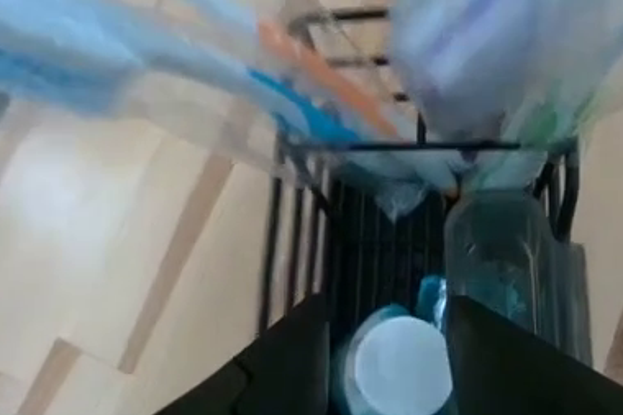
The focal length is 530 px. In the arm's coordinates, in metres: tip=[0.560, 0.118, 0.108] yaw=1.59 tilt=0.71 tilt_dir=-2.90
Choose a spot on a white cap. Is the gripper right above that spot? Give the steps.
White cap: pixel (400, 368)
Where the gripper would land: (393, 321)
Offset right in the picture ≈ 0.002 m
Offset up in the picture ≈ -0.010 m
Picture right, in the arm's axes = (cos(yaw), sin(yaw)) = (cos(1.59), sin(1.59)) = (-0.019, 1.000)
Picture up, in the arm's axes = (-sin(yaw), cos(yaw)) = (-1.000, -0.019)
Move = offset right × picture right + offset up × picture up = 0.002 × (-0.019, 1.000) + (-0.010) × (-1.000, -0.019) = (0.010, 0.002) m
Goal = tip + move = (0.560, 0.118) + (0.010, 0.002) = (0.570, 0.120) m
Distance to move = √(0.010² + 0.002²) = 0.010 m
Lined up (within 0.02 m)? 0.010 < 0.02, so yes
